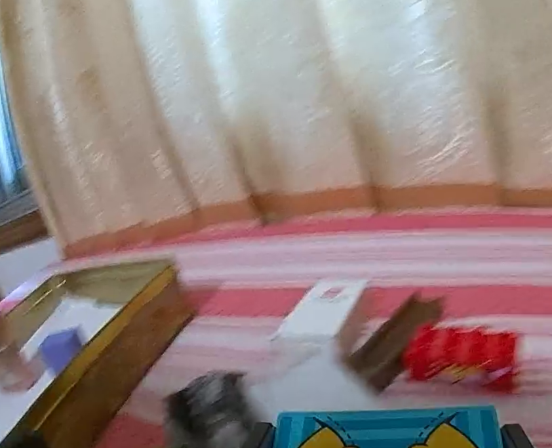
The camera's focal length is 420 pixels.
From the lens, the point at (346, 177) is about 0.50 meters away.
The camera depth at the point at (400, 186) is 0.49 meters.
Between the point at (66, 280) and the point at (81, 242), the one that lies farther from the camera is the point at (81, 242).
